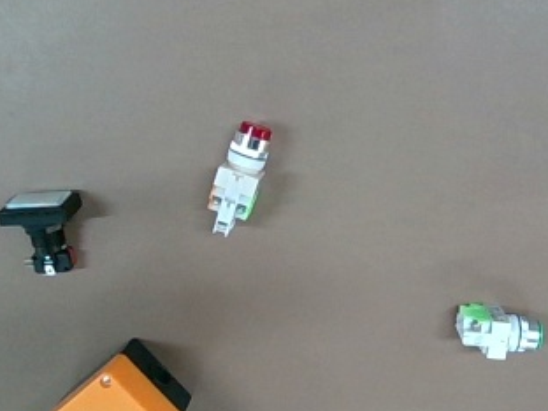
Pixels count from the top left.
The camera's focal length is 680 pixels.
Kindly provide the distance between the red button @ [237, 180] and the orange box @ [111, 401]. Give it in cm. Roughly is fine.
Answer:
18cm
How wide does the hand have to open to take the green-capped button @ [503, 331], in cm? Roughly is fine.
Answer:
4cm
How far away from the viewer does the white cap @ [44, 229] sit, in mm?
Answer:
499mm
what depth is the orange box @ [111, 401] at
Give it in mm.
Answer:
482mm
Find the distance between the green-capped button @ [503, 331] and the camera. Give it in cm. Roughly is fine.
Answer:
51cm
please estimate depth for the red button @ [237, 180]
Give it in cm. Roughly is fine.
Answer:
49cm
